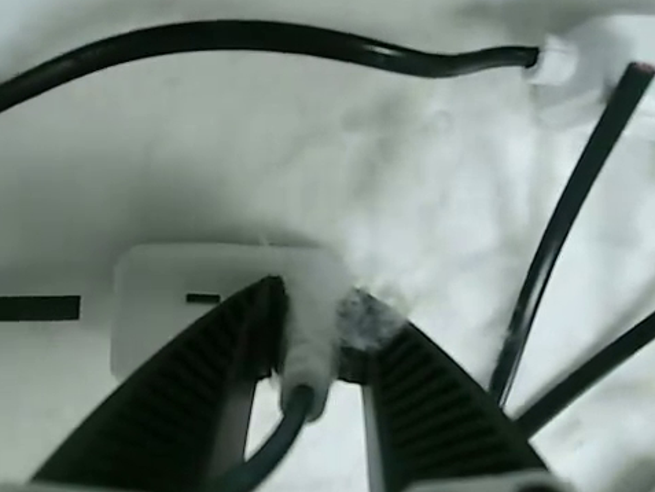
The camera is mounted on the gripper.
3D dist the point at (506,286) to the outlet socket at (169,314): 71 mm
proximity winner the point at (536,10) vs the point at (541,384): the point at (536,10)
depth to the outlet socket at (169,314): 128 mm
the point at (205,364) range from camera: 107 mm
